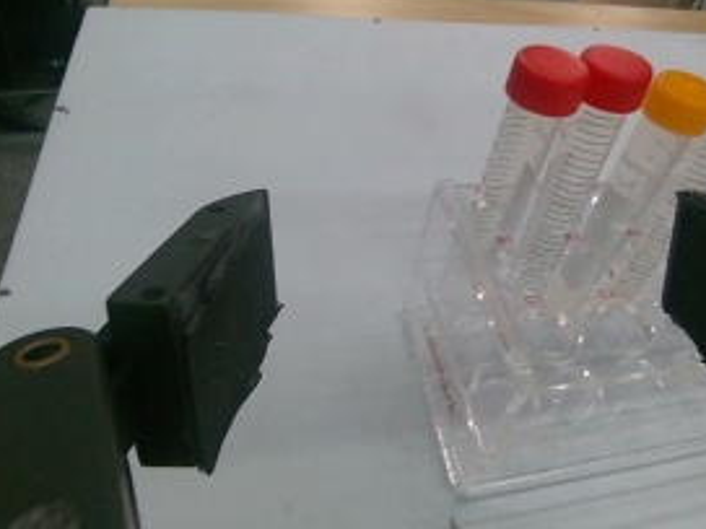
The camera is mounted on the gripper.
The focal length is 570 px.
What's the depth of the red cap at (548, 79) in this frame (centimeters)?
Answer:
14.4 cm
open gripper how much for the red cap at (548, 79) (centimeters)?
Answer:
2.0 cm
